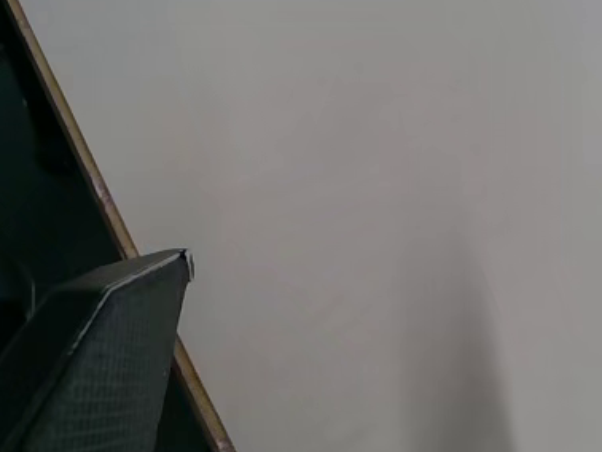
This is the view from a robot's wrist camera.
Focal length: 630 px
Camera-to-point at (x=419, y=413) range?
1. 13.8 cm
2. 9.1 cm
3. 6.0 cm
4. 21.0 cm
1
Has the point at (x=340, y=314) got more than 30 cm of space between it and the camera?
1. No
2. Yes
1
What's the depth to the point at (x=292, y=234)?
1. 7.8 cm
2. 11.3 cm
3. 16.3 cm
3
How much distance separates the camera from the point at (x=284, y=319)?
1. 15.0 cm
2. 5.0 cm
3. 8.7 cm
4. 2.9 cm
1
